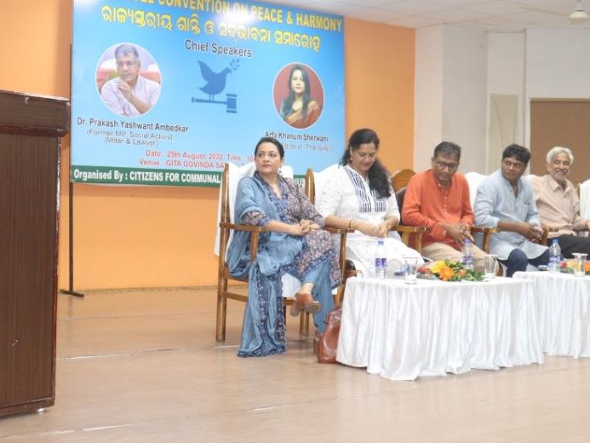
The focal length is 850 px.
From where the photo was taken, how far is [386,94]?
864cm

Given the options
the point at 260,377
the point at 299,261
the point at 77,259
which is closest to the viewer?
the point at 260,377

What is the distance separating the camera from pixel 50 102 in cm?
263

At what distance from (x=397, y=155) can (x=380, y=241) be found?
15.4ft

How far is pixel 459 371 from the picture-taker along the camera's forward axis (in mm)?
3874

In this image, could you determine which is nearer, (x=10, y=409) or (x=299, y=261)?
(x=10, y=409)

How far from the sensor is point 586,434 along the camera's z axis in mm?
2796

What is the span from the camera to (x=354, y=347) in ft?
12.9

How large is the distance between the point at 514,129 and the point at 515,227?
406 cm

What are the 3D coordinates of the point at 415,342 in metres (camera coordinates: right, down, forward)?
(0.53, 0.53, 3.72)

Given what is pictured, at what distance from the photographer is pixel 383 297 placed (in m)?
3.76

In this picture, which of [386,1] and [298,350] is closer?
[298,350]

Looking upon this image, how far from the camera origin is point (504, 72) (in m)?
9.02

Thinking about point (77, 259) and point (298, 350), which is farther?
point (77, 259)

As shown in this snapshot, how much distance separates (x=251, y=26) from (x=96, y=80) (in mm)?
1648

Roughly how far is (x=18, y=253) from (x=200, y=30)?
496 cm

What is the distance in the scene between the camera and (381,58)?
28.3ft

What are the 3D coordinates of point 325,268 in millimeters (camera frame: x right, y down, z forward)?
(154, 238, 4280)

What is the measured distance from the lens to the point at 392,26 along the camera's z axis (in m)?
8.68

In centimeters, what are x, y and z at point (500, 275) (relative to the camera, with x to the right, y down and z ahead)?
(121, 32, 505)

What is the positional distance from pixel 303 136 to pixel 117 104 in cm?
189

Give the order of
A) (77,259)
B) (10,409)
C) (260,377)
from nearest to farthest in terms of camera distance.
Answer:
(10,409) → (260,377) → (77,259)

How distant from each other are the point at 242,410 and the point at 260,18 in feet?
17.3
